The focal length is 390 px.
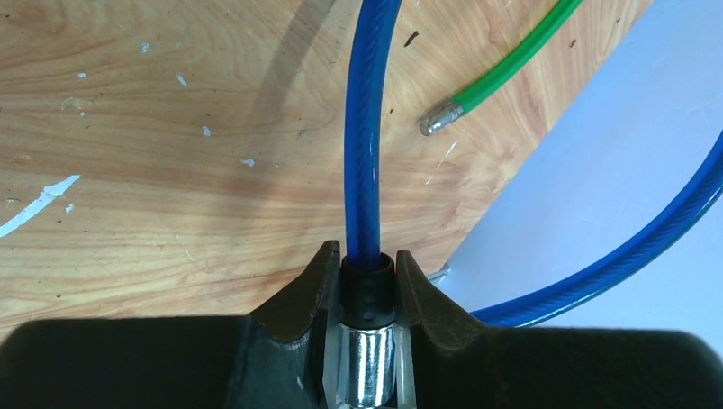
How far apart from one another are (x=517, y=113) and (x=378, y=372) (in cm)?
31.0

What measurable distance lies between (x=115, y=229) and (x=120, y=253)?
0.50 inches

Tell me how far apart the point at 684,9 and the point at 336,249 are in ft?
2.168

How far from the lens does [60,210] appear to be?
11.4 cm

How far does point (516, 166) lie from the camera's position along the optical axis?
0.526 metres

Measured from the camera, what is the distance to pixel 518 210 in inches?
24.73

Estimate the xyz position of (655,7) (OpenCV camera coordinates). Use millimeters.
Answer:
(417, -280, 539)

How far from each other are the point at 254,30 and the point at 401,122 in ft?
0.384

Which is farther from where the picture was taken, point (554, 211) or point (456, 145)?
point (554, 211)

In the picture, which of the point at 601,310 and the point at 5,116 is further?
the point at 601,310

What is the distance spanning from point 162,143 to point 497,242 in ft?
1.977

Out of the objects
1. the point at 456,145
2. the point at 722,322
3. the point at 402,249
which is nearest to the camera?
the point at 456,145

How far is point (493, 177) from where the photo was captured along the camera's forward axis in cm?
47.0

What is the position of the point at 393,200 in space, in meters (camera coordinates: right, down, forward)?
(0.024, -0.003, 0.289)

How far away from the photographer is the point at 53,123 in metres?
0.098

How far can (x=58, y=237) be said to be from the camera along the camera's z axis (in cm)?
11.8

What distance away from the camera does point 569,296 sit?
0.147 m

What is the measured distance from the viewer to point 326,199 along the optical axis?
21.8 cm

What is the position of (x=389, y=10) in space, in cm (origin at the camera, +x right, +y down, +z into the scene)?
(0.8, -5.6, 11.2)

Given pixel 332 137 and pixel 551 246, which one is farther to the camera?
pixel 551 246

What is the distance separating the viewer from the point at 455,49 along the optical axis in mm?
213

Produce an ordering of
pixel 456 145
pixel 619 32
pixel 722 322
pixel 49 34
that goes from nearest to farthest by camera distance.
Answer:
pixel 49 34, pixel 456 145, pixel 619 32, pixel 722 322

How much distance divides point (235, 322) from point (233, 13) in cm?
10.3
